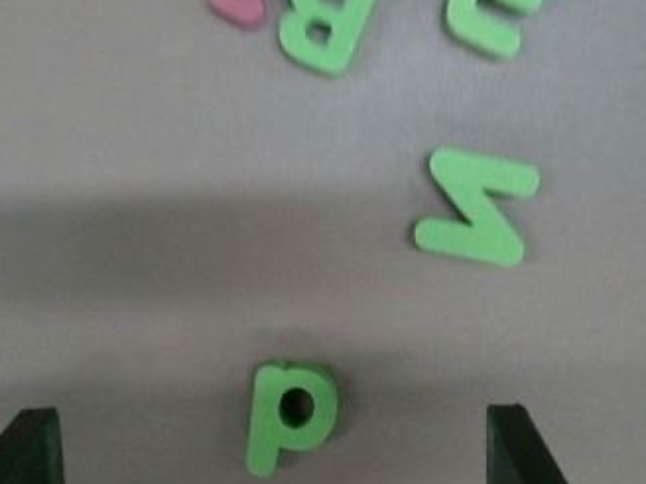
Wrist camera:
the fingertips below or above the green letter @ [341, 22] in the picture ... Below
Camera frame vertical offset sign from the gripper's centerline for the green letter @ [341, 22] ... Up
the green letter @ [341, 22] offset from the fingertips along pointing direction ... 0.063 metres
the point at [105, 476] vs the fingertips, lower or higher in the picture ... Lower
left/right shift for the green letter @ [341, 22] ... 0.016 metres to the right
